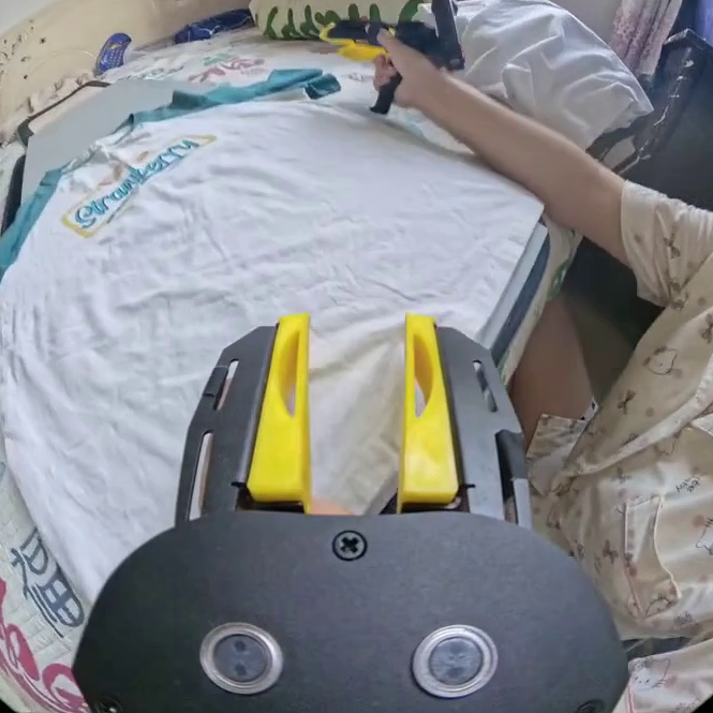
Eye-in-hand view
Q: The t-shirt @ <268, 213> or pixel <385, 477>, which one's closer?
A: pixel <385, 477>
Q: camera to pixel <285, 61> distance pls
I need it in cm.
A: 58.8cm
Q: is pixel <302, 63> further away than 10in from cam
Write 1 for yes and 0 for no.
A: 1
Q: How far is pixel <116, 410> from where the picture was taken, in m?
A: 0.201m
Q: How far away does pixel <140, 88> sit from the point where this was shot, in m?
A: 0.566m
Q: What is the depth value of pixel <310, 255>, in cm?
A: 26.5cm
